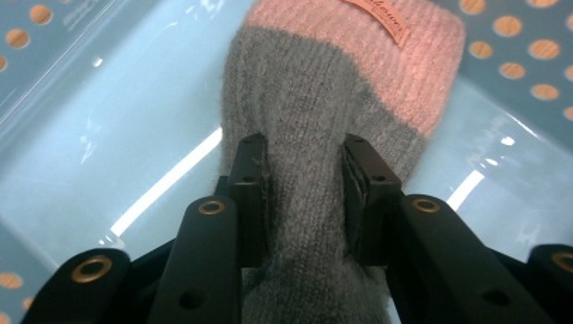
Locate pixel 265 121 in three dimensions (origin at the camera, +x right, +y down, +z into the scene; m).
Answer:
(-0.007, -0.014, 0.106)

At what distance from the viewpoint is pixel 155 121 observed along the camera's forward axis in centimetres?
14.6

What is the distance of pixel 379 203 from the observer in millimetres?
78

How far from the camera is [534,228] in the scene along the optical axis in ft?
0.445

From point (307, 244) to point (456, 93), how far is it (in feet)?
0.366

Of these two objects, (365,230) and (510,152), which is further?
(510,152)

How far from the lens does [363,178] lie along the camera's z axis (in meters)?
0.082

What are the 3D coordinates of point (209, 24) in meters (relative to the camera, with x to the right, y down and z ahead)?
(-0.040, -0.070, 0.155)

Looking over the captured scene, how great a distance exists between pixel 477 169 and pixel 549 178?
3.2 cm

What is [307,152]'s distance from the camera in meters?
0.094

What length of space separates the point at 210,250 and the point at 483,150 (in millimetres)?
137

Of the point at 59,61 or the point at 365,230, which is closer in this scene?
the point at 365,230

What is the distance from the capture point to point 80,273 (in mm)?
56

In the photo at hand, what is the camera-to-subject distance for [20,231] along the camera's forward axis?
138 mm

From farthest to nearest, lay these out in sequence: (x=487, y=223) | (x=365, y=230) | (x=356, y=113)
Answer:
(x=487, y=223)
(x=356, y=113)
(x=365, y=230)

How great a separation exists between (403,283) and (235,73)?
0.090m

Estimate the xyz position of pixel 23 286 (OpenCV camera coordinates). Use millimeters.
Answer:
(-110, 52, 123)

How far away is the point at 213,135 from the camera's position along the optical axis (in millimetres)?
145

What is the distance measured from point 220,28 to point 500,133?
0.145 metres

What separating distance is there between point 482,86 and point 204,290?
0.154 metres

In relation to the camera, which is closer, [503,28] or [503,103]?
[503,28]

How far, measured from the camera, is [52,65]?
0.485ft

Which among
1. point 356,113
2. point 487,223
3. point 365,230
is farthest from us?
point 487,223
